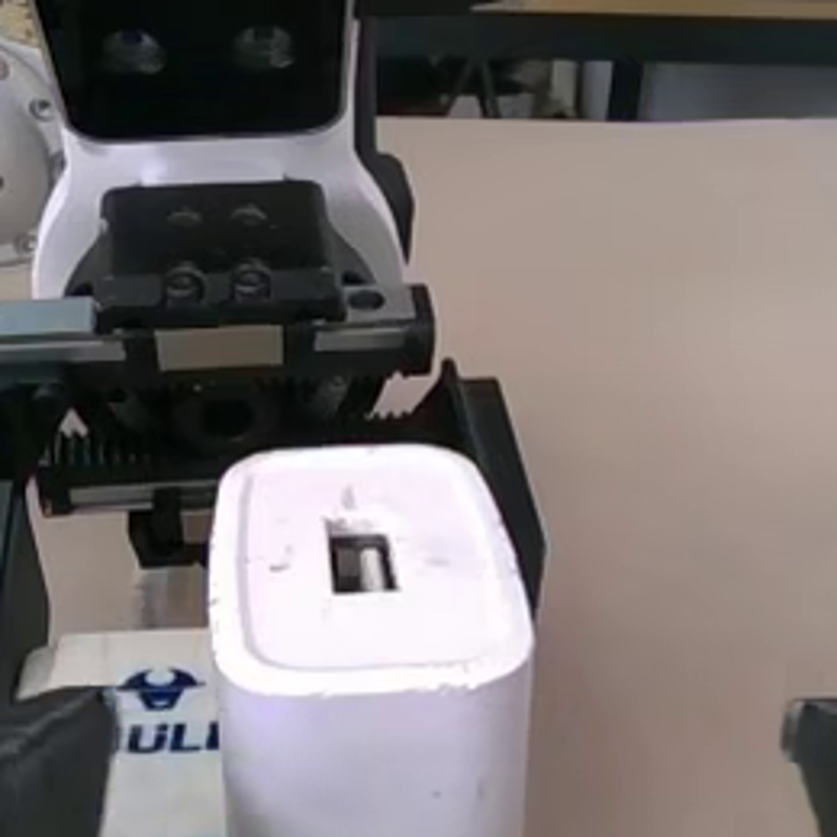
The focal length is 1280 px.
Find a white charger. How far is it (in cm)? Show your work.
Location: (368, 610)
Opposite edges: (226, 788), (523, 788)
Size in the image = 523 - 226 = 297 px
Real size ≈ 2.4 cm
Distance = focal length * real size / size in the image = 1280 * 2.4 / 297 = 10.3 cm
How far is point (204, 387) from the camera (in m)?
0.196
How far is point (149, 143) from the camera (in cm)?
19.7
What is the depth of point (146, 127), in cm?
18.9
